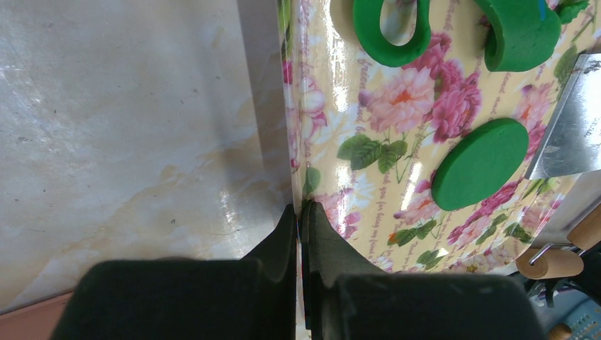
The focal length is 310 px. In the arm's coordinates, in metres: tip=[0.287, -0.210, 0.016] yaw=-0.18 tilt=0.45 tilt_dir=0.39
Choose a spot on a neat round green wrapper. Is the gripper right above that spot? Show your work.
Neat round green wrapper: at (478, 166)
Going straight down, the gripper lands at: (305, 209)
Gap right in the image ≈ 0.102 m
Gap up in the image ≈ 0.004 m
Image right, in the arm's axes = (cos(yaw), sin(yaw)) = (cos(-0.18), sin(-0.18)) = (0.984, -0.179)
Image up, in the arm's axes = (-sin(yaw), cos(yaw)) = (0.179, 0.984)
Move = gap right * image right + gap up * image up = 0.102 * (0.984, -0.179) + 0.004 * (0.179, 0.984) = (0.101, -0.014) m
Target = tip + move = (0.287, -0.210) + (0.101, -0.014) = (0.388, -0.224) m
Distance to move = sqrt(0.101^2 + (-0.014)^2) = 0.102 m
Lined up (within 0.02 m)? 0.102 >= 0.02, so no
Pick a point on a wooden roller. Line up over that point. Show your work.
Wooden roller: at (560, 263)
Going straight down, the gripper lands at: (305, 209)
Gap right in the image ≈ 0.287 m
Gap up in the image ≈ -0.167 m
Image right, in the arm's axes = (cos(yaw), sin(yaw)) = (cos(-0.18), sin(-0.18)) = (0.984, -0.179)
Image up, in the arm's axes = (-sin(yaw), cos(yaw)) = (0.179, 0.984)
Move = gap right * image right + gap up * image up = 0.287 * (0.984, -0.179) + (-0.167) * (0.179, 0.984) = (0.253, -0.216) m
Target = tip + move = (0.287, -0.210) + (0.253, -0.216) = (0.540, -0.426) m
Distance to move = sqrt(0.253^2 + (-0.216)^2) = 0.333 m
Lined up to begin with (within 0.02 m)? 0.333 >= 0.02, so no
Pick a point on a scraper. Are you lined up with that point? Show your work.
Scraper: at (568, 152)
Going straight down, the gripper lands at: (305, 209)
Gap right in the image ≈ 0.185 m
Gap up in the image ≈ -0.006 m, ignoring height (the point only appears above the landing spot because of the viewpoint)
Image right, in the arm's axes = (cos(yaw), sin(yaw)) = (cos(-0.18), sin(-0.18)) = (0.984, -0.179)
Image up, in the arm's axes = (-sin(yaw), cos(yaw)) = (0.179, 0.984)
Move = gap right * image right + gap up * image up = 0.185 * (0.984, -0.179) + (-0.006) * (0.179, 0.984) = (0.181, -0.039) m
Target = tip + move = (0.287, -0.210) + (0.181, -0.039) = (0.468, -0.249) m
Distance to move = sqrt(0.181^2 + (-0.039)^2) = 0.185 m
Lined up (within 0.02 m)? 0.185 >= 0.02, so no
